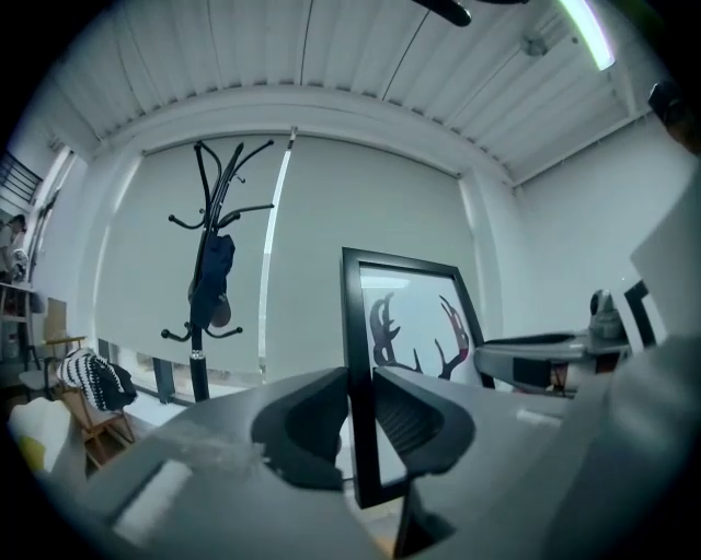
Operator: Which has more distance from the camera: the surface at [355, 130] or the surface at [370, 159]?
Robot: the surface at [370, 159]
Operator: Give me the range from the camera to the surface at [294, 296]. Give it in metres.
Robot: about 1.04 m
Operator: The surface at [323, 278] or the surface at [317, 153], which one's closer?
Robot: the surface at [323, 278]
Operator: Compute the depth of the surface at [330, 185] in camera coordinates. Give it in metres.
Robot: about 1.28 m
